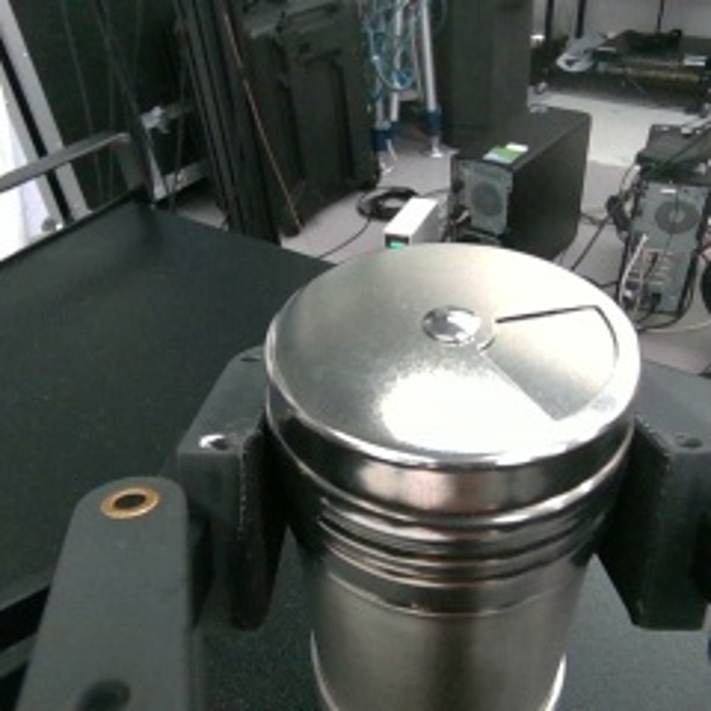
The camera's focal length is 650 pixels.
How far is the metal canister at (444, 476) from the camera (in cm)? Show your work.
Real size ≈ 3.4 cm
Edge pixels: (285, 476), (614, 476)
Size in the image = 614 − 285 = 329 px
Depth = focal length × real size / size in the image = 650 × 3.4 / 329 = 6.7 cm
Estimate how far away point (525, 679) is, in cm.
7.5
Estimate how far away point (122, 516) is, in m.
0.064
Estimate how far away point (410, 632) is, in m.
0.067
